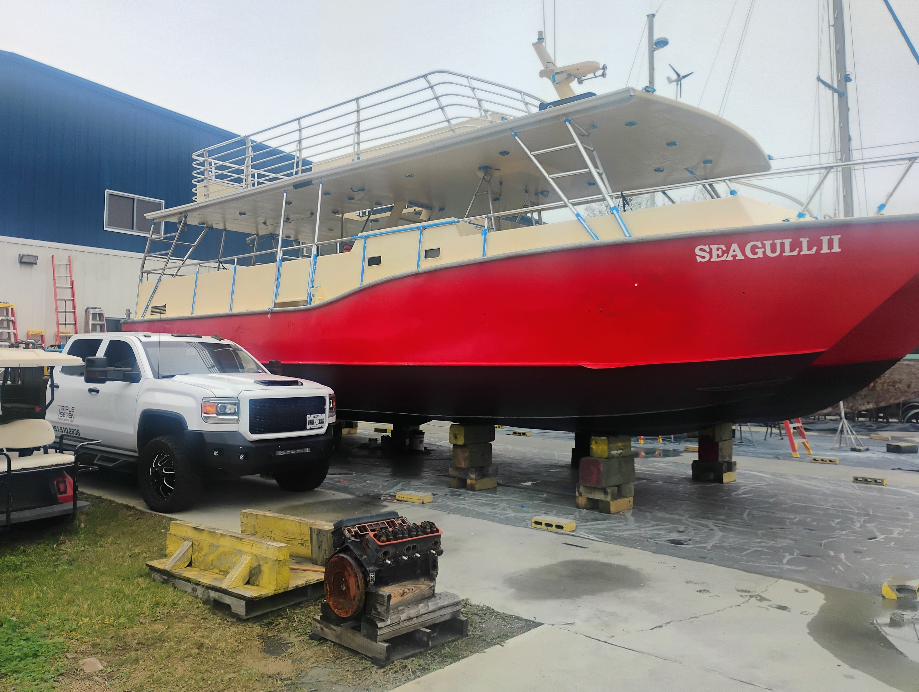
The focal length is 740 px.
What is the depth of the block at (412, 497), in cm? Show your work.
Endpoints: (396, 495), (432, 498)
Physical size ≈ 45.2 cm
Size in pixels = √((432 − 396)² + (498 − 495)²) = 36 px
Distance from the camera = focal length × physical size / size in pixels = 740 × 45.2 / 36 = 929.1 cm
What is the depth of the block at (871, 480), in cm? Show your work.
Endpoints: (852, 479), (886, 481)
Physical size ≈ 50.2 cm
Size in pixels = √((886 − 852)² + (481 − 479)²) = 34 px
Distance from the camera = focal length × physical size / size in pixels = 740 × 50.2 / 34 = 1092.6 cm
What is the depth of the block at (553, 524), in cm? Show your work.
Endpoints: (530, 520), (576, 526)
Physical size ≈ 46.7 cm
Size in pixels = √((576 − 530)² + (526 − 520)²) = 46 px
Distance from the camera = focal length × physical size / size in pixels = 740 × 46.7 / 46 = 751.3 cm
